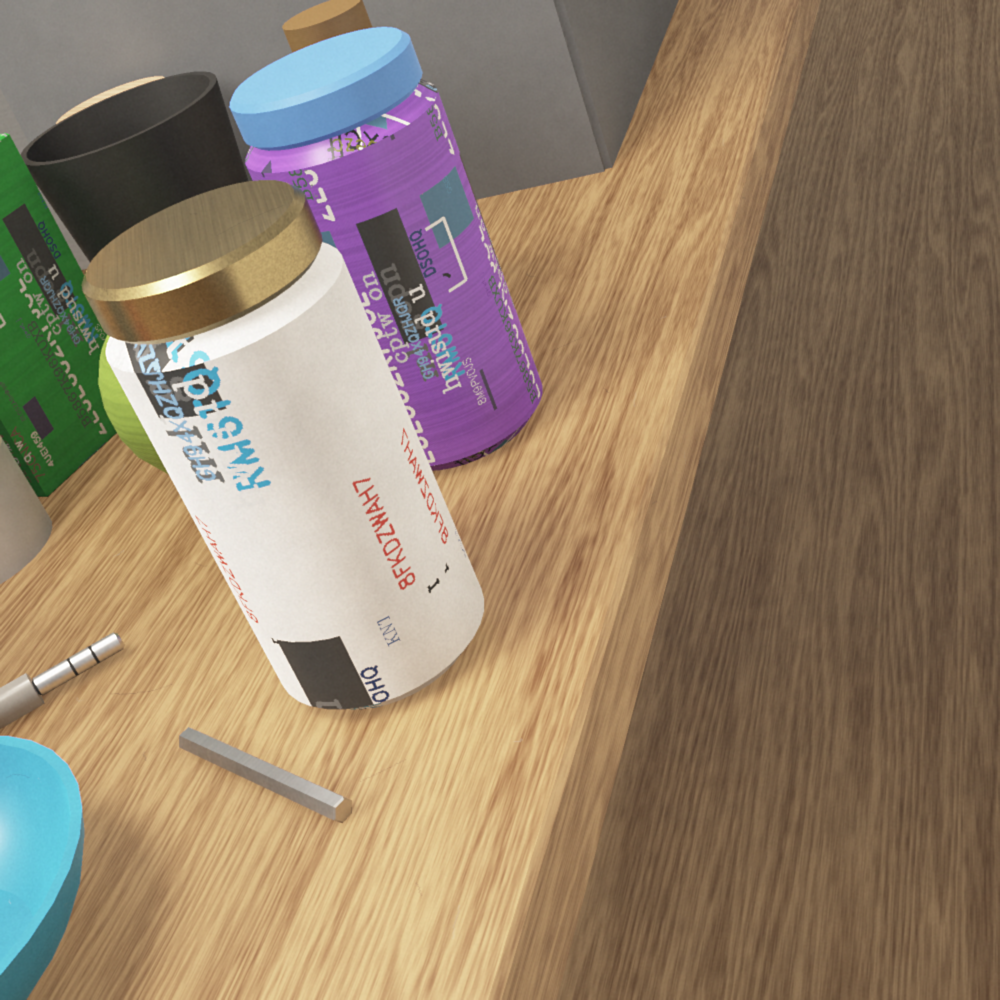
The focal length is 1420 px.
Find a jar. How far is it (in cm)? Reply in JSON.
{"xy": [399, 230], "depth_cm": 43.5}
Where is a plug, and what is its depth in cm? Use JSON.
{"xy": [52, 678], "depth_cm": 44.5}
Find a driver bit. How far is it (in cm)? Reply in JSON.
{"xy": [267, 775], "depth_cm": 37.4}
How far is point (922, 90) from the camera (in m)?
2.58
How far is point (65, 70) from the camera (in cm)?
69.9
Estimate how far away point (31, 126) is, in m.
0.72
